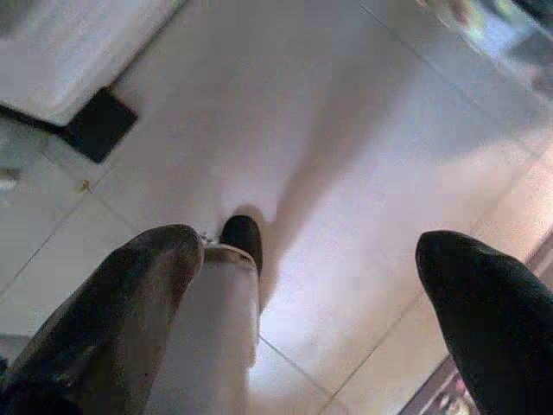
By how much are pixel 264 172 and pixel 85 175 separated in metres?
0.312

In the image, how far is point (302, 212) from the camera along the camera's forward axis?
621 millimetres

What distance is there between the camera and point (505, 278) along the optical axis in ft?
0.228

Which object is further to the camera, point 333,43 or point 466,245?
point 333,43

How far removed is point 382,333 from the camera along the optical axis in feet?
2.083

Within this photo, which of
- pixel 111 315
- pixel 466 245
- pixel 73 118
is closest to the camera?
pixel 111 315

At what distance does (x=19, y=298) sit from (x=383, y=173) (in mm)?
682

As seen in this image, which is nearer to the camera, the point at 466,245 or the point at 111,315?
the point at 111,315

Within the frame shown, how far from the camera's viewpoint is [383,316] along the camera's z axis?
633mm

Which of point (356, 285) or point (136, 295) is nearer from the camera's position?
point (136, 295)

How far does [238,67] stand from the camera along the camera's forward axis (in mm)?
605

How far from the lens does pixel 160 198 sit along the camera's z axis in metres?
0.615

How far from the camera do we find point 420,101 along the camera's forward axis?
0.616 m

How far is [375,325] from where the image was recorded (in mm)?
634

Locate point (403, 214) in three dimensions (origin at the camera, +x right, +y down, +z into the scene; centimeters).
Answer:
(22.4, 1.9, 62.5)

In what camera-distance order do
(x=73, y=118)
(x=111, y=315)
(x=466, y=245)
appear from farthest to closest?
(x=73, y=118), (x=466, y=245), (x=111, y=315)

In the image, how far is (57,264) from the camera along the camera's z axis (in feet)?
2.019

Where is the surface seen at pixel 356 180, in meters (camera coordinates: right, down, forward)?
(0.140, -0.043, 0.620)

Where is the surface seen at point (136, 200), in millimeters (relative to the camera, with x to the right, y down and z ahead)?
(-248, -7, 614)

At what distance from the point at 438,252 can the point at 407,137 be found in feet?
1.889

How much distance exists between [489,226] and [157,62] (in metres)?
0.650

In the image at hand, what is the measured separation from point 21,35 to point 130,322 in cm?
59.1
